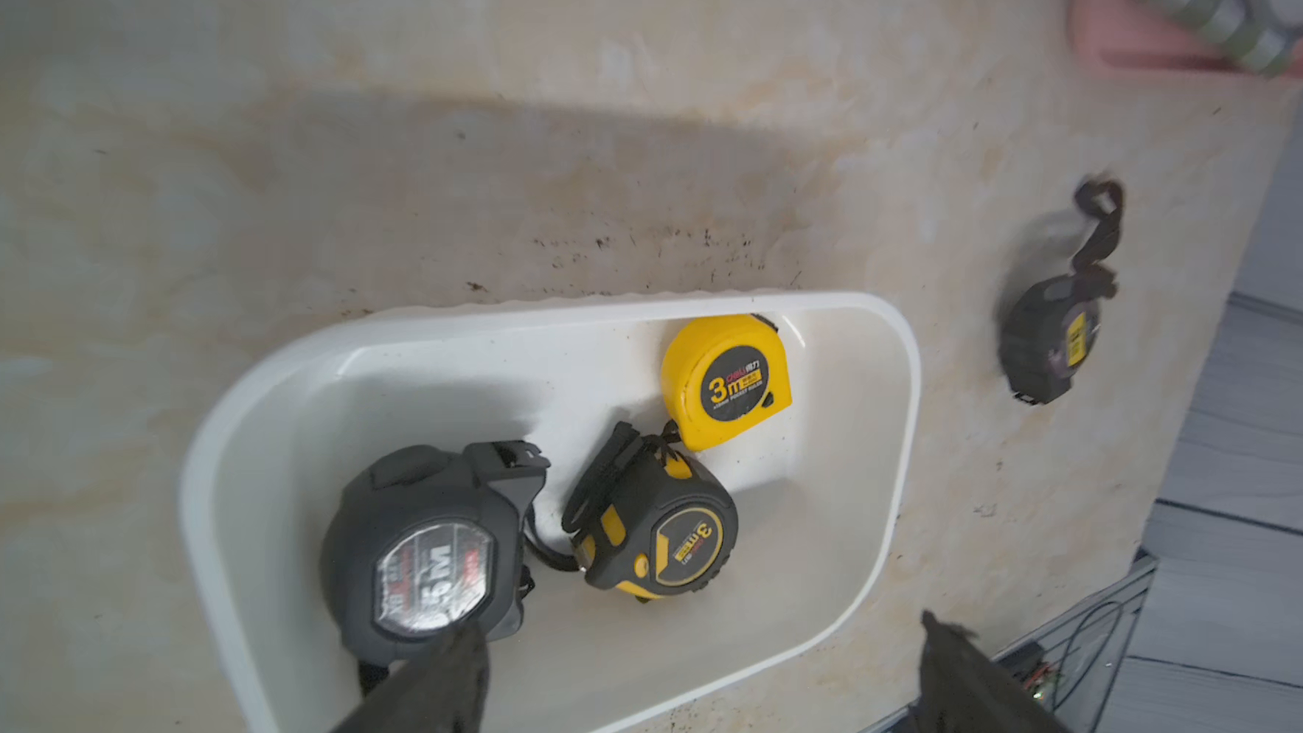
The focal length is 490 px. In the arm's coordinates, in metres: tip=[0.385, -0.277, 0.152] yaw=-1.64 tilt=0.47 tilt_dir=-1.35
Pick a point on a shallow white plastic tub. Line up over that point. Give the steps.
Shallow white plastic tub: at (535, 373)
Going straight down, the gripper lands at: (544, 383)
Gap right in the image ≈ -0.003 m
Gap up in the image ≈ 0.005 m
Image right, in the arm's axes = (cos(yaw), sin(yaw)) = (cos(-1.64), sin(-1.64)) = (-0.069, -0.998)
Image up, in the arm's axes = (-sin(yaw), cos(yaw)) = (0.998, -0.069)
Move = gap right × image right + gap up × image up = -0.003 × (-0.069, -0.998) + 0.005 × (0.998, -0.069) = (0.005, 0.003) m
New position = tip + move = (0.385, -0.277) + (0.005, 0.003) = (0.390, -0.274) m
Length of the move = √(0.005² + 0.003²) = 0.006 m
Lined up to begin with (within 0.02 m)? 0.006 < 0.02, so yes
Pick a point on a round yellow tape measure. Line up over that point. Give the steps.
Round yellow tape measure: at (727, 363)
Going straight down, the gripper lands at: (544, 383)
Gap right in the image ≈ 0.072 m
Gap up in the image ≈ 0.006 m
Image right, in the arm's axes = (cos(yaw), sin(yaw)) = (cos(-1.64), sin(-1.64)) = (-0.069, -0.998)
Image up, in the arm's axes = (-sin(yaw), cos(yaw)) = (0.998, -0.069)
Move = gap right × image right + gap up × image up = 0.072 × (-0.069, -0.998) + 0.006 × (0.998, -0.069) = (0.001, -0.072) m
New position = tip + move = (0.385, -0.277) + (0.001, -0.072) = (0.386, -0.349) m
Length of the move = √(0.001² + (-0.072)²) = 0.072 m
Lined up to begin with (within 0.02 m)? 0.072 ≥ 0.02, so no
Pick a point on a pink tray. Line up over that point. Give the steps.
Pink tray: at (1125, 38)
Going straight down, the gripper lands at: (544, 383)
Gap right in the image ≈ 0.332 m
Gap up in the image ≈ 0.145 m
Image right, in the arm's axes = (cos(yaw), sin(yaw)) = (cos(-1.64), sin(-1.64)) = (-0.069, -0.998)
Image up, in the arm's axes = (-sin(yaw), cos(yaw)) = (0.998, -0.069)
Move = gap right × image right + gap up × image up = 0.332 × (-0.069, -0.998) + 0.145 × (0.998, -0.069) = (0.122, -0.341) m
New position = tip + move = (0.385, -0.277) + (0.122, -0.341) = (0.507, -0.618) m
Length of the move = √(0.122² + (-0.341)²) = 0.362 m
Lined up to begin with (within 0.02 m)? 0.362 ≥ 0.02, so no
